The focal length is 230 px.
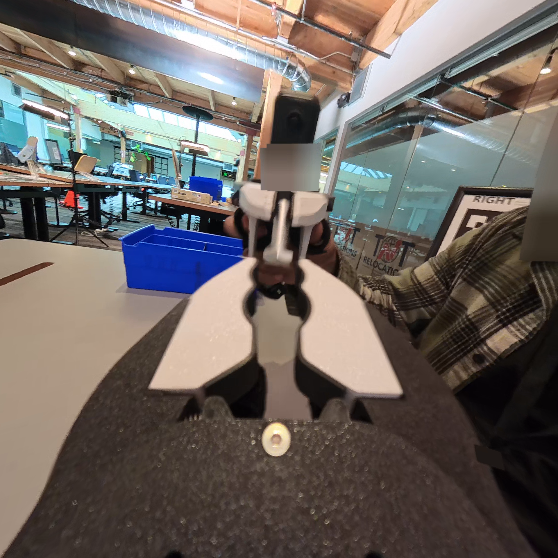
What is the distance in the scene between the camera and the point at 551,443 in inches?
8.77

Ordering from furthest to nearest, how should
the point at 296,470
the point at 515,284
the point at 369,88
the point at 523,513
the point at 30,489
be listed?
the point at 369,88
the point at 515,284
the point at 523,513
the point at 30,489
the point at 296,470

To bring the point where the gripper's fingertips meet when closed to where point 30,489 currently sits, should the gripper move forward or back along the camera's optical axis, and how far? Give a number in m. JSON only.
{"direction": "forward", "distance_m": 0.021}

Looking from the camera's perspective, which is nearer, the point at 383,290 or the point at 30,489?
the point at 30,489

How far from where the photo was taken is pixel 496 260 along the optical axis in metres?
0.323

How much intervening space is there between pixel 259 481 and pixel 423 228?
127.79 inches

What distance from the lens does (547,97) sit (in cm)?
255.2

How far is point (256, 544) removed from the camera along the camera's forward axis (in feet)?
0.122

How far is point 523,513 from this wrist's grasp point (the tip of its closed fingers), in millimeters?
344

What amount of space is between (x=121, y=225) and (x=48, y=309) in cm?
462.2

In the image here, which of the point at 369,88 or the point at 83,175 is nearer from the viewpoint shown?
the point at 83,175

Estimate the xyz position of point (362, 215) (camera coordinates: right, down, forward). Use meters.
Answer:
(1.314, -0.994, 3.681)

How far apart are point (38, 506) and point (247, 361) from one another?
1.86 inches

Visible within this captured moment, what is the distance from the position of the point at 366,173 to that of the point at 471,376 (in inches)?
159.71

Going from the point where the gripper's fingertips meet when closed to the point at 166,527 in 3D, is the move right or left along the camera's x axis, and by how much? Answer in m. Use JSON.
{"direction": "left", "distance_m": 0.018}

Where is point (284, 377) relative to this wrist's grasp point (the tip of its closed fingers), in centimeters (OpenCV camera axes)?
(0.9, 14.5, 17.8)

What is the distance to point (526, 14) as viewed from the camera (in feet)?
5.039

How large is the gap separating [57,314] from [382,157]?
4125 millimetres

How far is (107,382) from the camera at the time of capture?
0.063 m

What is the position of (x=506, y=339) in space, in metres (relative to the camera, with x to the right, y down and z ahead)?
(0.273, 0.072, 0.280)

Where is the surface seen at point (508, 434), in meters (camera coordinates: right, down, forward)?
(0.241, 0.164, 0.246)

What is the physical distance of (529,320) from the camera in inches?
10.54

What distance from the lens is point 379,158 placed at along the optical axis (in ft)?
11.622

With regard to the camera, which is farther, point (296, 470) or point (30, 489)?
point (30, 489)

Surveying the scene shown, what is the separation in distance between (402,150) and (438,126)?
43.1 cm

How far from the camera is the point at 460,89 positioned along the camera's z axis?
111.23 inches

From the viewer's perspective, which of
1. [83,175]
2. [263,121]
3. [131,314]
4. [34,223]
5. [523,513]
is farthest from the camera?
[263,121]
